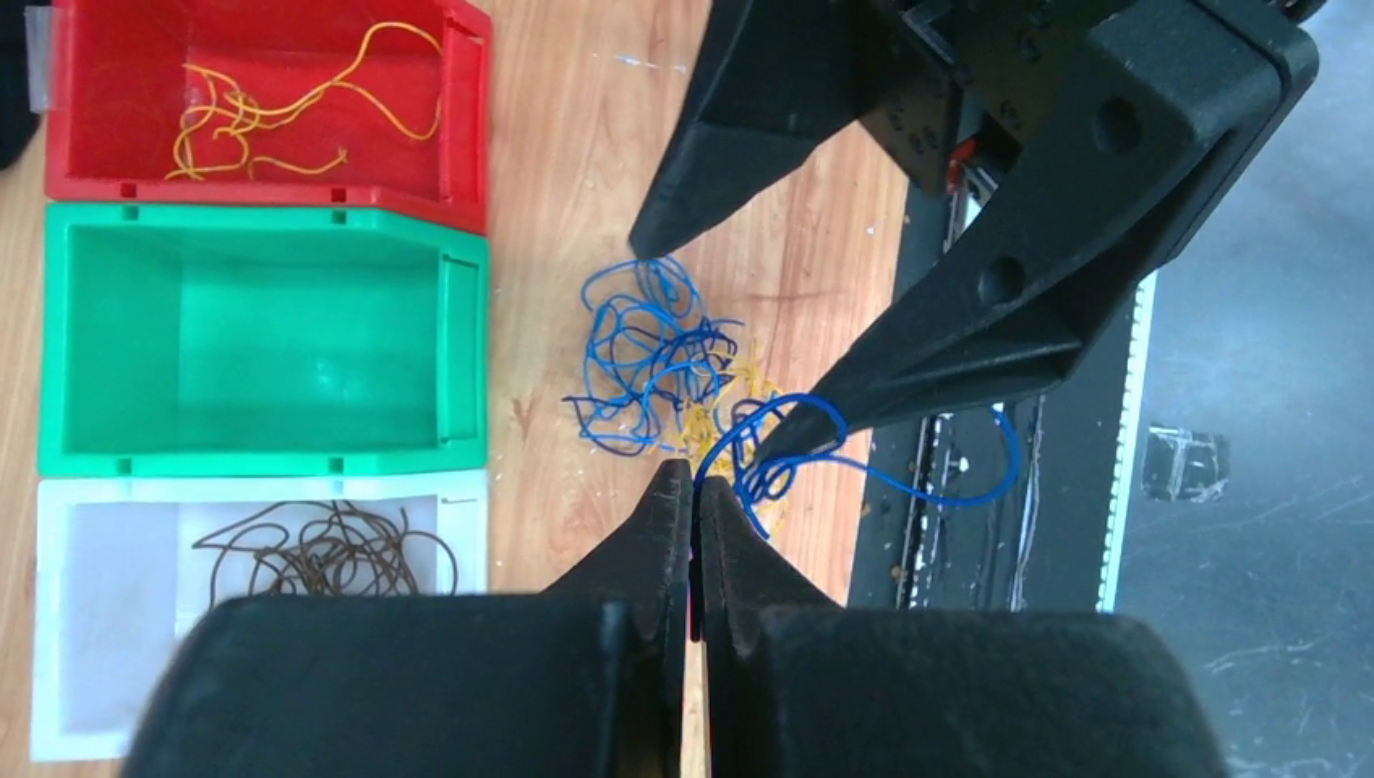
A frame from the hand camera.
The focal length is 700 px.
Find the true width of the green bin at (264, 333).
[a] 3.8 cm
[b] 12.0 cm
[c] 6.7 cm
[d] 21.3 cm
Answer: [b] 12.0 cm
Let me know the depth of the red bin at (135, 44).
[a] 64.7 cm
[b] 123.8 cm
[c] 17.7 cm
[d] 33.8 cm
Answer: [d] 33.8 cm
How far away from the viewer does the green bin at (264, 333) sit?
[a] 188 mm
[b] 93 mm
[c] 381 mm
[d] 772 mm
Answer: [c] 381 mm
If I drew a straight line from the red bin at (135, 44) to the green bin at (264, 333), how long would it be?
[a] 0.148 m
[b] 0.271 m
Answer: [a] 0.148 m
